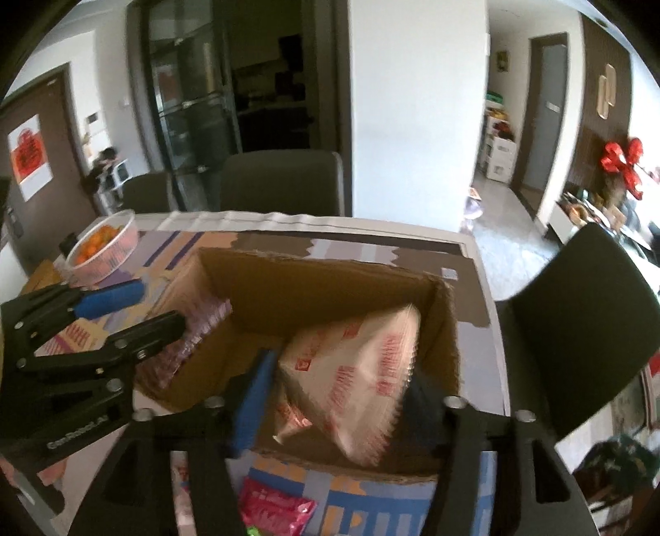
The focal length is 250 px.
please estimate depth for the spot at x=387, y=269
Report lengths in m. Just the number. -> 0.193
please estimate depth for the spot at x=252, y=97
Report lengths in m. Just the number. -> 1.363
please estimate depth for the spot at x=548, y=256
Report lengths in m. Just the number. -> 1.565
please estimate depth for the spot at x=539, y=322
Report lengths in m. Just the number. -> 0.482
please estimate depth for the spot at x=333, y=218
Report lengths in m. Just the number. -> 0.540
